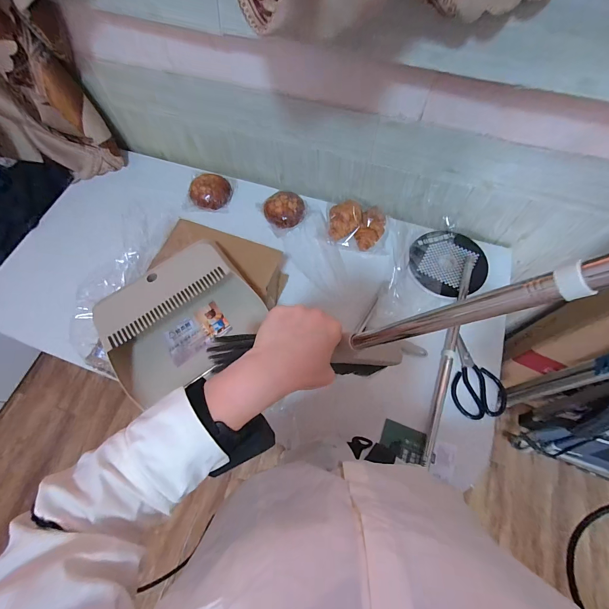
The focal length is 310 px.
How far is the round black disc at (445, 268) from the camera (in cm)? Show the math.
Edges: (408, 264), (488, 264)
Physical size ~ 18.8 cm
Apparent size = 488 - 408 = 80 px
Depth = focal length * physical size / apparent size = 310 * 18.8 / 80 = 72.8 cm
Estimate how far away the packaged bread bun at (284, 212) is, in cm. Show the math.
Edges: (262, 210), (305, 210)
Physical size ~ 10.9 cm
Apparent size = 305 - 262 = 43 px
Depth = focal length * physical size / apparent size = 310 * 10.9 / 43 = 78.6 cm
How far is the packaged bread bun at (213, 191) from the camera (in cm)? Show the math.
Edges: (188, 191), (233, 191)
Physical size ~ 12.1 cm
Apparent size = 233 - 188 = 45 px
Depth = focal length * physical size / apparent size = 310 * 12.1 / 45 = 83.4 cm
